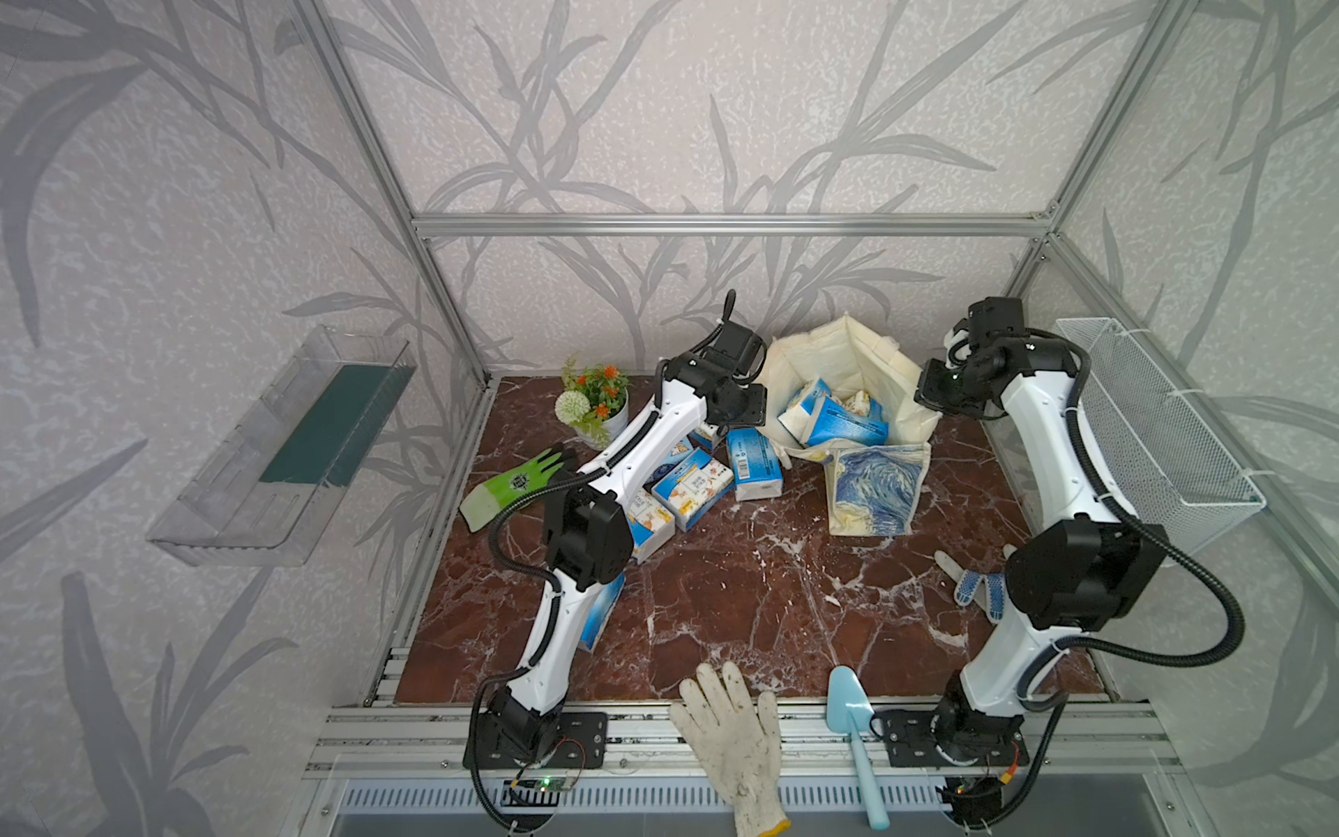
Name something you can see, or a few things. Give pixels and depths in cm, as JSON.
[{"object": "blue white upright tissue pack", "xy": [754, 462], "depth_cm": 97.4}, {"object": "teal plastic trowel", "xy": [849, 712], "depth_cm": 77.4}, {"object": "white cotton glove", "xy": [742, 755], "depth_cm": 72.2}]
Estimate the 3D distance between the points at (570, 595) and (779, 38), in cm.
83.1
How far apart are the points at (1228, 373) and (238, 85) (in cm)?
130.1
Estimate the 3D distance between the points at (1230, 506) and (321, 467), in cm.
106.6
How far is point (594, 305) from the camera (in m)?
1.130
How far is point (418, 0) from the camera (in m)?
0.722
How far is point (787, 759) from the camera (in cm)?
73.8
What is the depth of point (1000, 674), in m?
0.594
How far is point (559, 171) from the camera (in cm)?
90.6
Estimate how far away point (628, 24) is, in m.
0.744
